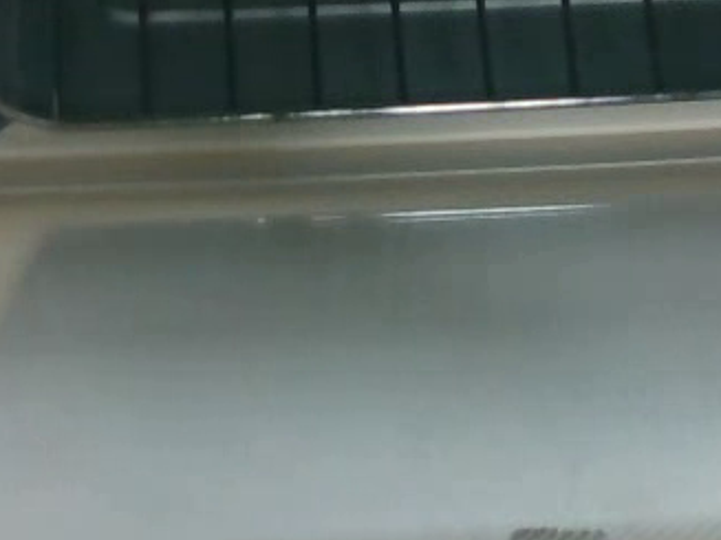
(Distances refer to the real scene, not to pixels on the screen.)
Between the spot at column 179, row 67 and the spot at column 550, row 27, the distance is 109 mm.
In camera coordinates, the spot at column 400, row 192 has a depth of 353 mm.
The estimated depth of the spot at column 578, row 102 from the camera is 340 mm.
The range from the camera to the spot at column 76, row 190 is 354 mm.
